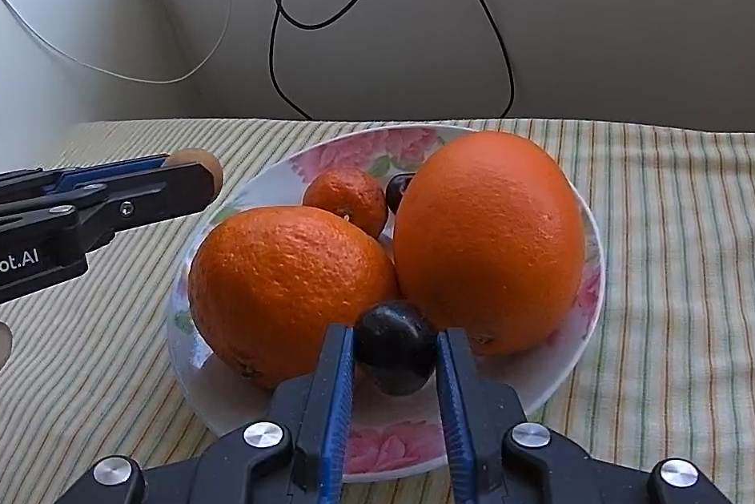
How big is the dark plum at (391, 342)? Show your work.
Real span ~ 2.3 cm
Opposite edges: (364, 314), (427, 379)
Span in pixels = sqrt((427 - 364)**2 + (379 - 314)**2) = 91 px
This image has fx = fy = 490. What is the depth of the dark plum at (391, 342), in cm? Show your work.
Depth = focal length * real span / span in pixels = 490 * 2.3 / 91 = 12.4 cm
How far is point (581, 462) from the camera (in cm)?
6.8
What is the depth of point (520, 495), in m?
0.07
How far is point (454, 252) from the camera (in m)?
0.14
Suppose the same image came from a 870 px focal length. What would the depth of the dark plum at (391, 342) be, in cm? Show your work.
Depth = focal length * real span / span in pixels = 870 * 2.3 / 91 = 22.0 cm
